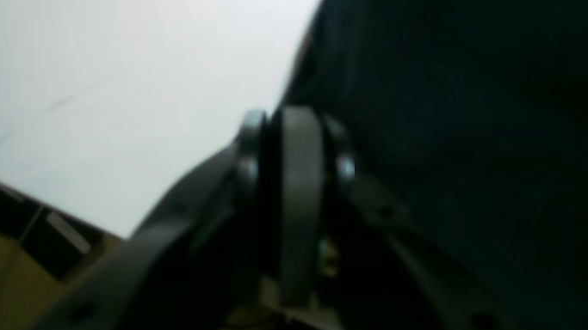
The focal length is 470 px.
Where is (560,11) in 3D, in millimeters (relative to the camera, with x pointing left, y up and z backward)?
(-85, 49, -151)

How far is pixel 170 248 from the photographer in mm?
73

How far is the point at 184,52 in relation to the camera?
13.1 cm

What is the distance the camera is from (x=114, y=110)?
0.422 feet

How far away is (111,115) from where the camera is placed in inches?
5.06

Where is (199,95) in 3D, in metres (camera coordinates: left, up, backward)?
(0.027, 0.020, -0.132)

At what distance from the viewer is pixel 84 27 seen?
0.127 metres

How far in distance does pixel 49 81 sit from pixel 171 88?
0.033m

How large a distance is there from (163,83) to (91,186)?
0.113 feet

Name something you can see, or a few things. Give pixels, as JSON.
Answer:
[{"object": "dark T-shirt", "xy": [582, 113]}]

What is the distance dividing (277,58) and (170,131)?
1.46 inches

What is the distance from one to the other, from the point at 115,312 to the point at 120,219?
7.4 cm

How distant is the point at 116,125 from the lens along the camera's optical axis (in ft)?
0.423

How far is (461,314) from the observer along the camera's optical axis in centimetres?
6.4

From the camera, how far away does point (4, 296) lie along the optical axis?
0.814m
